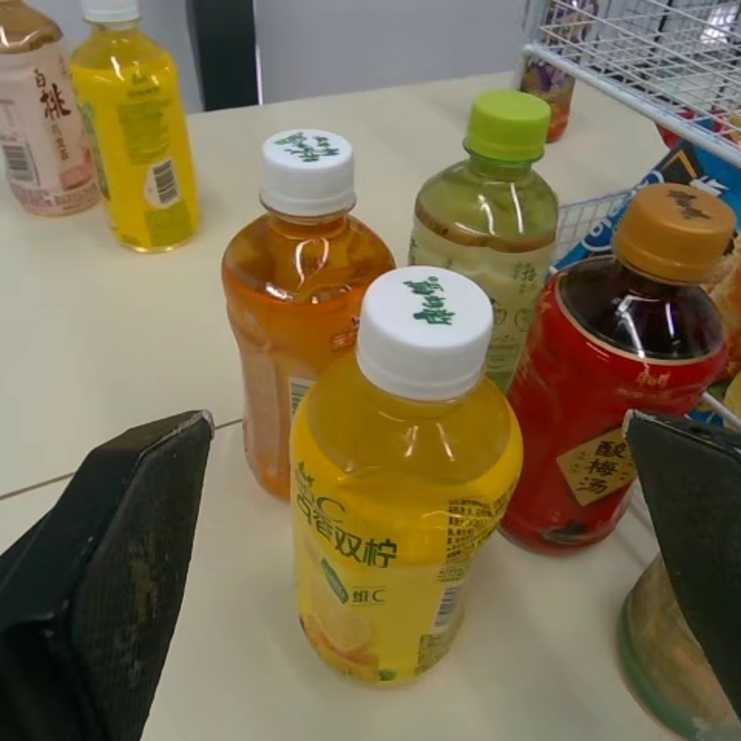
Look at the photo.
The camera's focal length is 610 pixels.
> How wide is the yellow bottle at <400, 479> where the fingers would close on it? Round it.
6 cm
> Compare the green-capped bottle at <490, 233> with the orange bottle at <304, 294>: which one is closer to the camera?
the orange bottle
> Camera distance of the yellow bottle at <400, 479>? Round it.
15 cm
